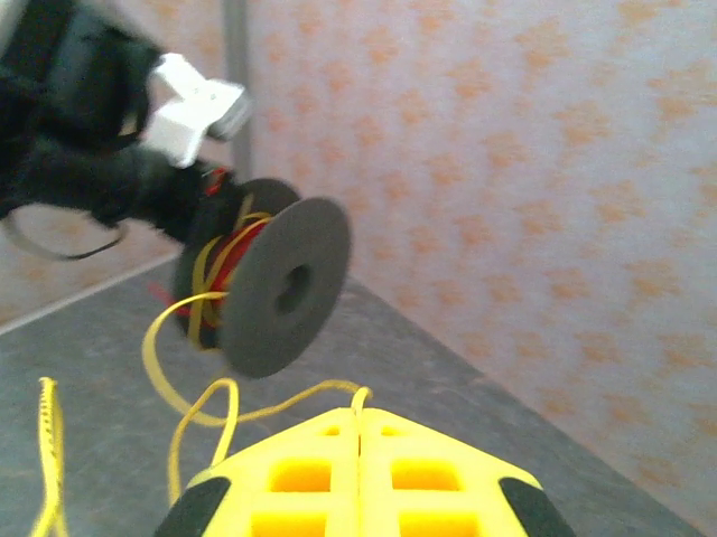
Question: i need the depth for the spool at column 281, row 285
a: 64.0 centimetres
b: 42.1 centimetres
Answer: b: 42.1 centimetres

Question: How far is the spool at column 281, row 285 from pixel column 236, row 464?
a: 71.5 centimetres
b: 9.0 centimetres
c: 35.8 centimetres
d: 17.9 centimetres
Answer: c: 35.8 centimetres

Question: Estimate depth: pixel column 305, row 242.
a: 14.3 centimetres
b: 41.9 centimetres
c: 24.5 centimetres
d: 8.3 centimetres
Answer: b: 41.9 centimetres

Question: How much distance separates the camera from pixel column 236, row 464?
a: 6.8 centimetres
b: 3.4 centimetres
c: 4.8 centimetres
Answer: a: 6.8 centimetres

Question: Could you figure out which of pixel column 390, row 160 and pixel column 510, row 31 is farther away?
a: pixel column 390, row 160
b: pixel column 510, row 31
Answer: a: pixel column 390, row 160

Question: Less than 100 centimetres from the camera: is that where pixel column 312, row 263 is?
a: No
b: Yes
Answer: b: Yes

